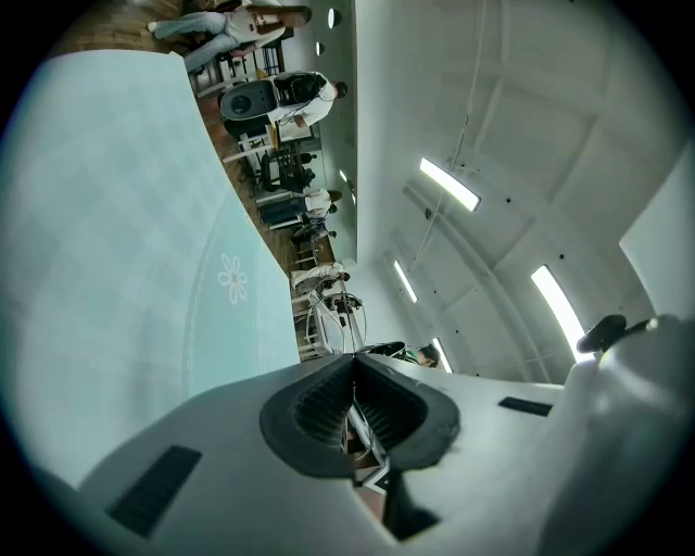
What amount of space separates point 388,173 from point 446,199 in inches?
55.11

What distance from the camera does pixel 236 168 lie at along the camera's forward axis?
1.855 m

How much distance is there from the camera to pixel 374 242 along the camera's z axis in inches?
192.62

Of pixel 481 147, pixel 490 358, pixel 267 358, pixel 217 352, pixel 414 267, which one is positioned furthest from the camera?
pixel 414 267

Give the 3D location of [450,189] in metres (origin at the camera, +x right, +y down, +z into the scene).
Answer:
(1.264, -1.086, 1.750)

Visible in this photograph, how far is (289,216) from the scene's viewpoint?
2.758 metres

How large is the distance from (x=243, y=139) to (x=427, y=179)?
3584 mm

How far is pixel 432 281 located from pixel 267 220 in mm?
3894

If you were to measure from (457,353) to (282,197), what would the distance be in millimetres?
4888

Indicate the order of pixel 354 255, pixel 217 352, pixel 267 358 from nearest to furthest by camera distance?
pixel 217 352 < pixel 267 358 < pixel 354 255

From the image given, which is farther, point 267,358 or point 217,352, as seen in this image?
point 267,358

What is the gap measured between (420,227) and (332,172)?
4.162 meters

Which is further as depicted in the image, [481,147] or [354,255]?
[354,255]

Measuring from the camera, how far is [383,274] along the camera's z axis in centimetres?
490.9

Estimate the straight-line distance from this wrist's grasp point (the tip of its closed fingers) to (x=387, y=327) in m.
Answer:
4.399

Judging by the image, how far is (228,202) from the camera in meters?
0.457

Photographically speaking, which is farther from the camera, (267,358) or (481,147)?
(481,147)

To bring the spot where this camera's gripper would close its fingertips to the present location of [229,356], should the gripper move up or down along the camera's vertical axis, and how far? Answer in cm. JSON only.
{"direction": "down", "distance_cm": 13.4}

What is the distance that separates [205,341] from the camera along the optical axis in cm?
24.6

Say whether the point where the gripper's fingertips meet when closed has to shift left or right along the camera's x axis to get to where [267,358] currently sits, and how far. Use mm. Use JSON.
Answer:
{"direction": "left", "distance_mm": 281}

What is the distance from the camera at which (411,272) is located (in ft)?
13.410

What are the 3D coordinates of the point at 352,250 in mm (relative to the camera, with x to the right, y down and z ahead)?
(65, -736, 4796)

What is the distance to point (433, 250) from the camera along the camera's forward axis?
3.548 meters

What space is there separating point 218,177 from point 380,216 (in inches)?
164.06

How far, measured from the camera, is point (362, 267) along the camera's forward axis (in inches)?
195.27

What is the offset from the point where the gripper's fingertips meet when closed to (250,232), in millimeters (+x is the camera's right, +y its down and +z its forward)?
(-425, -230, 503)

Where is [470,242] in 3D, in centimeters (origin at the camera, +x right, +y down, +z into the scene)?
(219.0, -59.1, 256.4)
